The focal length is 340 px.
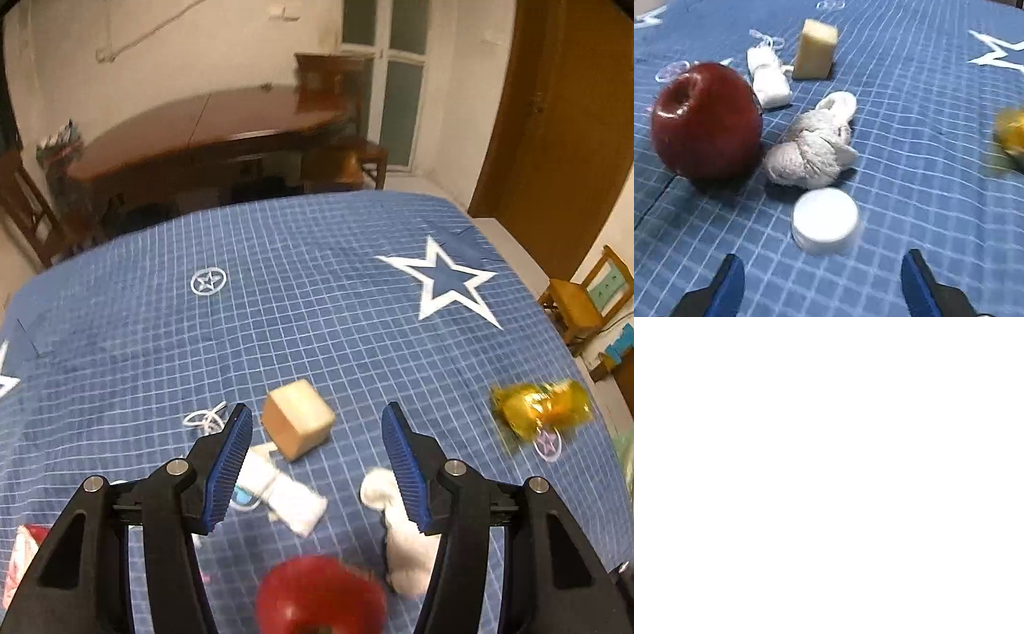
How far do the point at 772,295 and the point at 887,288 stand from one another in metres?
0.056

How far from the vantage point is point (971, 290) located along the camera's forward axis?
14.7 centimetres

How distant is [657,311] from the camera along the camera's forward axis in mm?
144

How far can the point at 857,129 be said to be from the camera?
0.240m

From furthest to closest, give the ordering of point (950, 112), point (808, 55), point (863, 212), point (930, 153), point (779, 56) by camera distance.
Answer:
point (779, 56) → point (808, 55) → point (950, 112) → point (930, 153) → point (863, 212)

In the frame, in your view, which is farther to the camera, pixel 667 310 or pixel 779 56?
pixel 779 56

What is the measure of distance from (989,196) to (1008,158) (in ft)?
0.141

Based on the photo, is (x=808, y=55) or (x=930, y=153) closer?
(x=930, y=153)

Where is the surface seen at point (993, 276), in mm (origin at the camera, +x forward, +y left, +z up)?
(151, -86, -60)

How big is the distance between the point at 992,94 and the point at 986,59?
7.2 centimetres

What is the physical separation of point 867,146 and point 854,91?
0.226 feet

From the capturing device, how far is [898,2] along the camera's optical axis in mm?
437

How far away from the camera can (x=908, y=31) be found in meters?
0.368

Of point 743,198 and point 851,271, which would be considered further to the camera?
point 743,198

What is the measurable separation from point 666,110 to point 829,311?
0.465 ft

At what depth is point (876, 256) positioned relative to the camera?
16.5 centimetres

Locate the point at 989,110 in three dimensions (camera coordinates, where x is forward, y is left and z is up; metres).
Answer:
(0.253, -0.133, 0.041)

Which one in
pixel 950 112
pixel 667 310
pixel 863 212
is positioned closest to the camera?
pixel 667 310

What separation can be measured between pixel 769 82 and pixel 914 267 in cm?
20.3

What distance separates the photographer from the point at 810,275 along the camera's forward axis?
15.9 centimetres

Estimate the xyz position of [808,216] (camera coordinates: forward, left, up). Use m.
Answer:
(0.172, 0.011, -0.030)

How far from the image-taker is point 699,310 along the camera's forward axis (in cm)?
7.1

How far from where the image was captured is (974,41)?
1.142 ft
